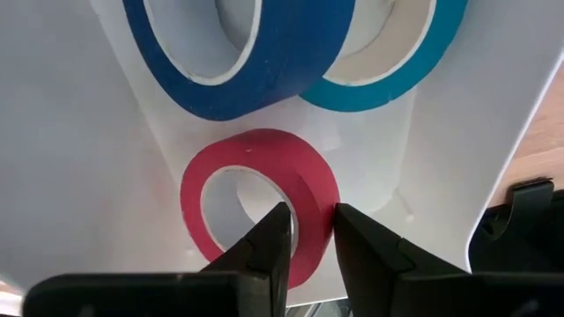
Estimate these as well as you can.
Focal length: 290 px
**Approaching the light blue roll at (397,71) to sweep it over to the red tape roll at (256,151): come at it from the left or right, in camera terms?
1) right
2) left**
1) right

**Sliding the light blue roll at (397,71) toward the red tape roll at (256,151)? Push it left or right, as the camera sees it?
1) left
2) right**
1) left

